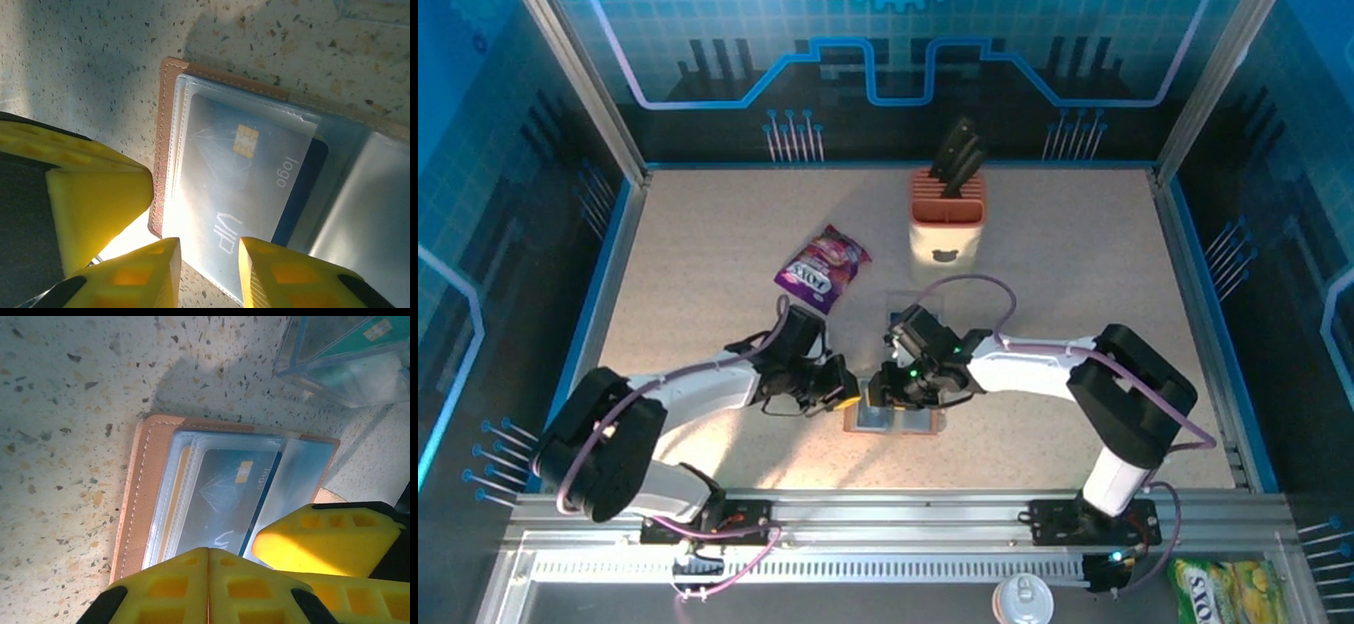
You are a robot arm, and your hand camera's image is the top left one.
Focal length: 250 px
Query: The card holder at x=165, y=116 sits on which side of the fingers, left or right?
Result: Left, I think.
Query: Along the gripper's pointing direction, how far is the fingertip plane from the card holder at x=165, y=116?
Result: Approximately 4.6 cm.
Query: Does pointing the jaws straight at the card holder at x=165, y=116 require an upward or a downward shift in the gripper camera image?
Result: Shift up.
